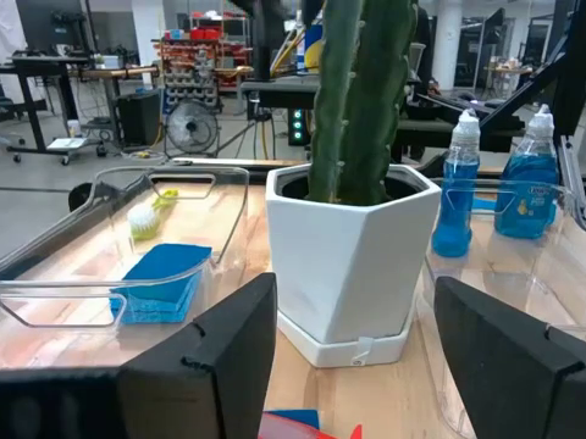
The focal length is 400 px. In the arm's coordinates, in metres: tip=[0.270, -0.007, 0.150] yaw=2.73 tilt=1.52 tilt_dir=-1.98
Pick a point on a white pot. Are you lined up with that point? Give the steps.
White pot: at (346, 264)
Going straight down, the gripper lands: below the image
Offset right in the image ≈ 0.005 m
Offset up in the image ≈ 0.155 m
Image right, in the arm's axes = (cos(yaw), sin(yaw)) = (cos(2.73), sin(2.73)) = (-0.916, 0.400)
Image up, in the arm's axes = (-sin(yaw), cos(yaw)) = (-0.400, -0.916)
Move = offset right · image right + offset up · image up = 0.005 · (-0.916, 0.400) + 0.155 · (-0.400, -0.916) = (-0.067, -0.140) m
New position = tip + move = (0.270, -0.007) + (-0.067, -0.140) = (0.203, -0.147) m
Distance to move = √((-0.067)² + (-0.140)²) = 0.155 m
Lined up (within 0.02 m)? 0.155 ≥ 0.02, so no
